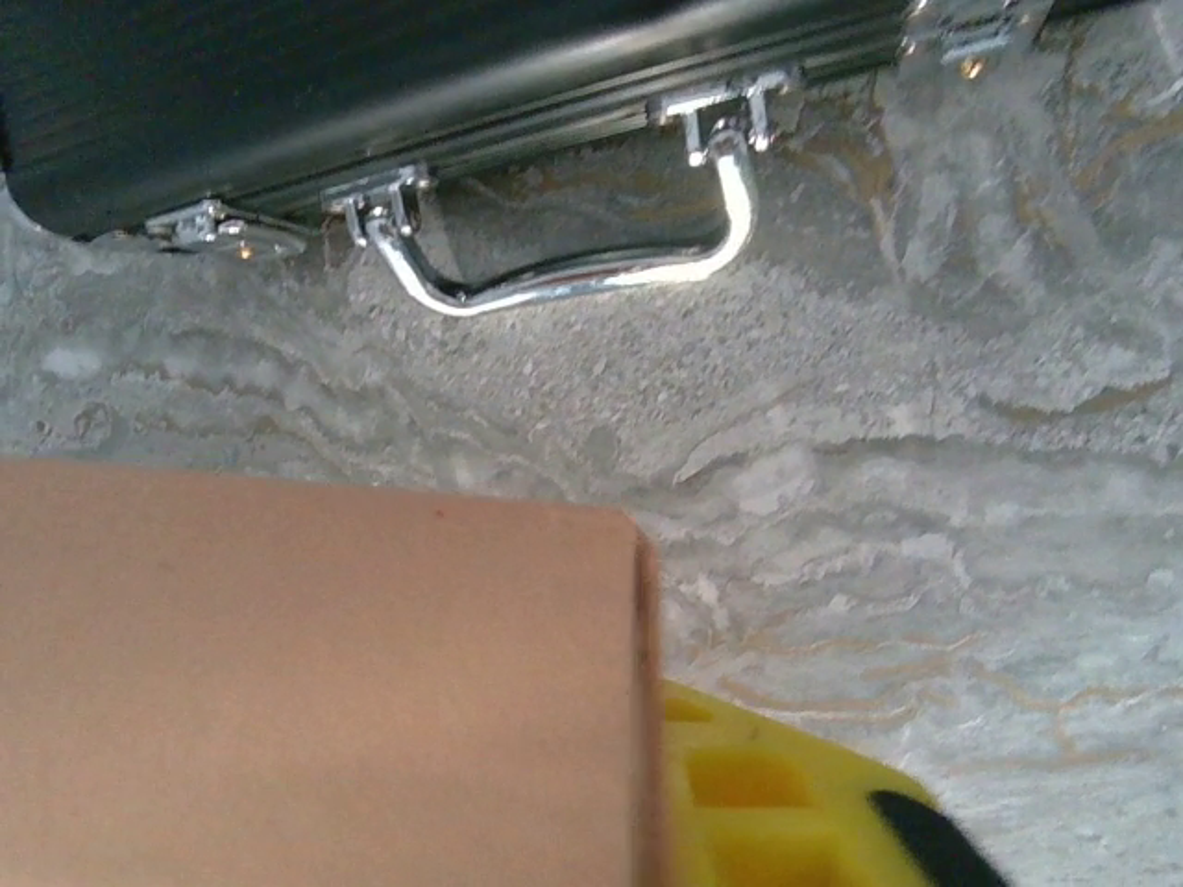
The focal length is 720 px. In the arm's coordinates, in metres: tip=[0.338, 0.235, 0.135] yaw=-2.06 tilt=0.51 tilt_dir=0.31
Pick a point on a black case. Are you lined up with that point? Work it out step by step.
Black case: at (145, 109)
Spot straight below the gripper: (757, 532)
Offset right in the image ~ -0.134 m
Offset up in the image ~ 0.111 m
Image right, in the arm's axes = (cos(yaw), sin(yaw)) = (cos(-2.06), sin(-2.06)) = (-0.470, -0.883)
Image up, in the arm's axes = (-sin(yaw), cos(yaw)) = (0.883, -0.470)
Move = offset right * image right + offset up * image up = -0.134 * (-0.470, -0.883) + 0.111 * (0.883, -0.470) = (0.161, 0.066) m
Target = tip + move = (0.338, 0.235) + (0.161, 0.066) = (0.499, 0.301) m
Distance to move = sqrt(0.161**2 + 0.066**2) = 0.174 m
Lined up (within 0.02 m)? 0.174 >= 0.02, so no
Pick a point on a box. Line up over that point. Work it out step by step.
Box: at (272, 682)
Spot straight below the gripper: (757, 532)
Offset right in the image ~ -0.010 m
Offset up in the image ~ 0.021 m (as if seen from straight overhead; perspective puts the point's pixel below the landing spot)
Image right, in the arm's axes = (cos(yaw), sin(yaw)) = (cos(-2.06), sin(-2.06)) = (-0.470, -0.883)
Image up, in the arm's axes = (-sin(yaw), cos(yaw)) = (0.883, -0.470)
Move = offset right * image right + offset up * image up = -0.010 * (-0.470, -0.883) + 0.021 * (0.883, -0.470) = (0.023, -0.001) m
Target = tip + move = (0.338, 0.235) + (0.023, -0.001) = (0.361, 0.234) m
Distance to move = sqrt(0.023**2 + (-0.001)**2) = 0.023 m
Lined up to begin with (within 0.02 m)? 0.023 >= 0.02, so no
